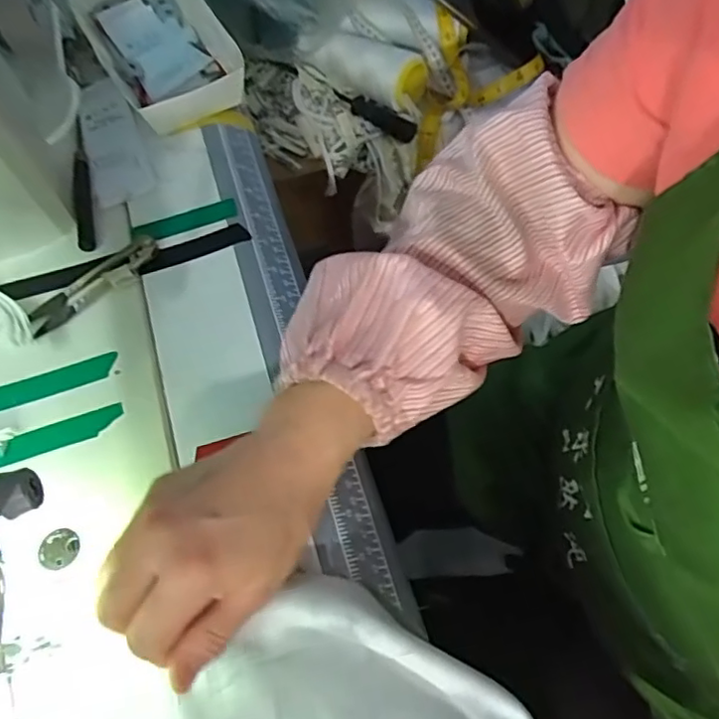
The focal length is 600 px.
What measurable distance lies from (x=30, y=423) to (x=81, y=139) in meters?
0.232

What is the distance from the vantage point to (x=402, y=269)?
30.9 centimetres

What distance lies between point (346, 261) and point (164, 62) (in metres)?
0.287

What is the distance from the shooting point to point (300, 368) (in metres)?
0.317

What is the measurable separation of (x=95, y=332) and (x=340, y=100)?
454mm

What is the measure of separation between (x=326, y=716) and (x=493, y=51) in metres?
0.729

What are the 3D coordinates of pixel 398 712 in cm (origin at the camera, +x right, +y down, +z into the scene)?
(1.9, 16.8, 28.8)

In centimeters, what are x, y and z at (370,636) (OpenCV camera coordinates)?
(0.5, 13.0, 28.3)

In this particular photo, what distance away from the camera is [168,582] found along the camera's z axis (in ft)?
0.841

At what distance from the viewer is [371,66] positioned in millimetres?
690

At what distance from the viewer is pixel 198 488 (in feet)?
0.927

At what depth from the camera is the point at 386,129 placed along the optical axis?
69.3 centimetres

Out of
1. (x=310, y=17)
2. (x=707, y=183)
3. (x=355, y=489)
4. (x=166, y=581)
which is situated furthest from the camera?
(x=310, y=17)

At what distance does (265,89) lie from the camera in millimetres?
731

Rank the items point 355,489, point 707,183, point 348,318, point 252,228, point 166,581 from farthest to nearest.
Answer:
point 252,228, point 355,489, point 348,318, point 166,581, point 707,183

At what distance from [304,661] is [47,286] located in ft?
0.981

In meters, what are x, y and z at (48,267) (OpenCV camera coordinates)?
(-0.218, -0.064, 0.423)

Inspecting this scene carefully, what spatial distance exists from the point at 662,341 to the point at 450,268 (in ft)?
0.387

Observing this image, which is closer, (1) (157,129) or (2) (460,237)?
(2) (460,237)

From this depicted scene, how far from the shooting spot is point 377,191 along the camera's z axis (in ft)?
2.359

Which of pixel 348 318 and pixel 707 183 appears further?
pixel 348 318

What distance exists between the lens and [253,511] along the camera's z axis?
27.5cm

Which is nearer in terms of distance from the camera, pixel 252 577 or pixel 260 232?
pixel 252 577
